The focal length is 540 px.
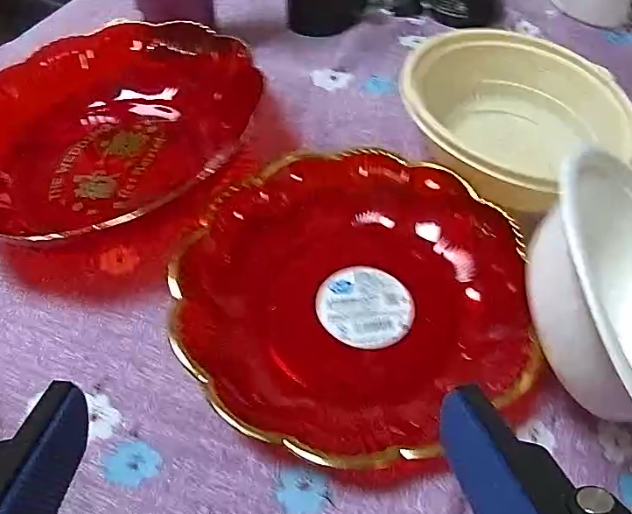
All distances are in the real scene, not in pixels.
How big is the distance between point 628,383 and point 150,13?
392 mm

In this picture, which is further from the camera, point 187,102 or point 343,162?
point 187,102

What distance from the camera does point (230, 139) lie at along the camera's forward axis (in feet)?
0.988

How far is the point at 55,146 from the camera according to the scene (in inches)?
12.71

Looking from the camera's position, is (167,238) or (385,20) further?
(385,20)

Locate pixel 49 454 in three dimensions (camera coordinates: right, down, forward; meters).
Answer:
(-0.048, 0.037, 0.084)

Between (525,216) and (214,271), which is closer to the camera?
(214,271)

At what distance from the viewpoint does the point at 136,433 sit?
0.211 meters

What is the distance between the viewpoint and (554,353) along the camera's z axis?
191 millimetres

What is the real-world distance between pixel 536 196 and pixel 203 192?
0.182 metres

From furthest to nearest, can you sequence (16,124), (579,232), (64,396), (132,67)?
1. (132,67)
2. (16,124)
3. (579,232)
4. (64,396)

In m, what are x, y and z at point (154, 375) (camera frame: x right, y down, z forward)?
(-0.072, 0.054, 0.229)

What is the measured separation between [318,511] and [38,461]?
139 millimetres

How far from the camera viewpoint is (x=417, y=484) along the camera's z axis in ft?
0.653

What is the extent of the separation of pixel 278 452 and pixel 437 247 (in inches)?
4.92

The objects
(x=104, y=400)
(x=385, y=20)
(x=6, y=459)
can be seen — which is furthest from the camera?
(x=385, y=20)

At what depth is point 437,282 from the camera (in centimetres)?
25.8

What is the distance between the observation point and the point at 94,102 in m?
0.342

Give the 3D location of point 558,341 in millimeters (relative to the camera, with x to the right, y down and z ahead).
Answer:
(92, 32, 187)

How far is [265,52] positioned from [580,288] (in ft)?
1.028

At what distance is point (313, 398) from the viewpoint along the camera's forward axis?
221 millimetres

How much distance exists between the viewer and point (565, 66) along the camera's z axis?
0.319m

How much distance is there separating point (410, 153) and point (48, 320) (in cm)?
22.7
